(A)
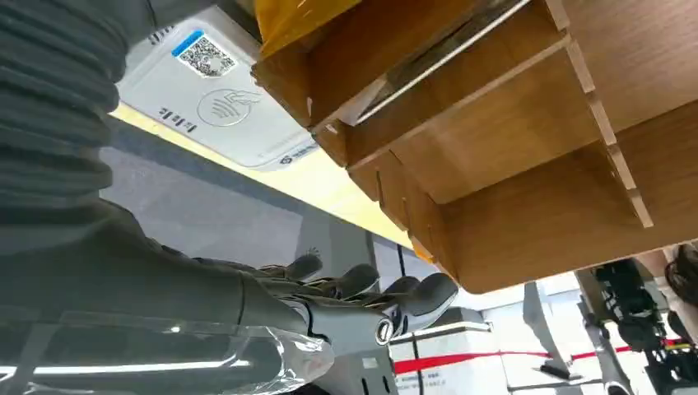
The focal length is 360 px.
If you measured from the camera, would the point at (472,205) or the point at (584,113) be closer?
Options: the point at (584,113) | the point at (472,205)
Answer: the point at (584,113)
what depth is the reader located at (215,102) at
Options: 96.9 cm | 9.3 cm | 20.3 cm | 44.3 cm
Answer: 20.3 cm
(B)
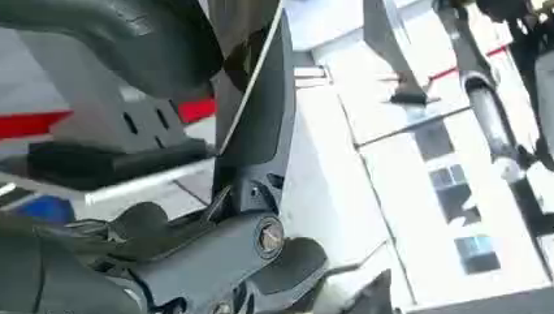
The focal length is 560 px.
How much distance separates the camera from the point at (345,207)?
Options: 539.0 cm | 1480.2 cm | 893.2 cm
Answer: 539.0 cm
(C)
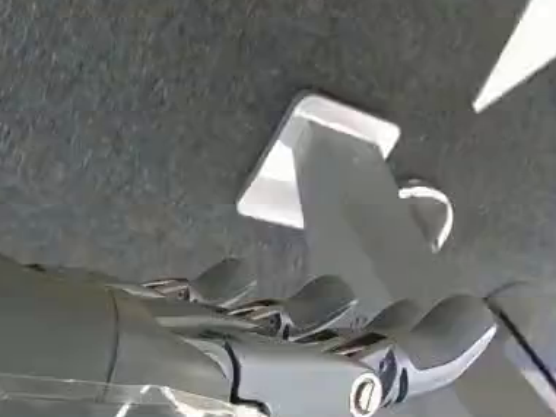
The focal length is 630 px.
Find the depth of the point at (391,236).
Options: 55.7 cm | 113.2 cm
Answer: 113.2 cm
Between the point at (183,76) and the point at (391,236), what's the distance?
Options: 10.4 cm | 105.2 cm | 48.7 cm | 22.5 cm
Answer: 48.7 cm
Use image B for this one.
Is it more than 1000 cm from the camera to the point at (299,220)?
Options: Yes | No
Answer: No
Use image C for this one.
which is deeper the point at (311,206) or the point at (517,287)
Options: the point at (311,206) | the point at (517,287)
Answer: the point at (517,287)
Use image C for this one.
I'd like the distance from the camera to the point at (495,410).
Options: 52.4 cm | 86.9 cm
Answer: 86.9 cm
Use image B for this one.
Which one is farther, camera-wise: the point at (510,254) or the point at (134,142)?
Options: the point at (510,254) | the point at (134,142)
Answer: the point at (510,254)
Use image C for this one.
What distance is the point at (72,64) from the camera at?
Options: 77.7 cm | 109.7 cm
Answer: 109.7 cm
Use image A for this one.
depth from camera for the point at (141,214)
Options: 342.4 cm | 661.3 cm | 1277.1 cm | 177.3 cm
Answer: 177.3 cm
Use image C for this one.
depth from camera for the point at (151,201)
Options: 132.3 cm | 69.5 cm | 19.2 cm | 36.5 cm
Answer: 132.3 cm
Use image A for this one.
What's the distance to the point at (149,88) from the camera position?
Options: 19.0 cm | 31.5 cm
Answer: 19.0 cm
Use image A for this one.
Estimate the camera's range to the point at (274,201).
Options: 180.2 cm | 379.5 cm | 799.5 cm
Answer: 180.2 cm
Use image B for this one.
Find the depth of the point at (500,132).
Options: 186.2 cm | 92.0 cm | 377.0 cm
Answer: 186.2 cm
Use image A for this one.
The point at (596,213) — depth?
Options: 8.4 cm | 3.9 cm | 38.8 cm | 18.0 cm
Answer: 18.0 cm
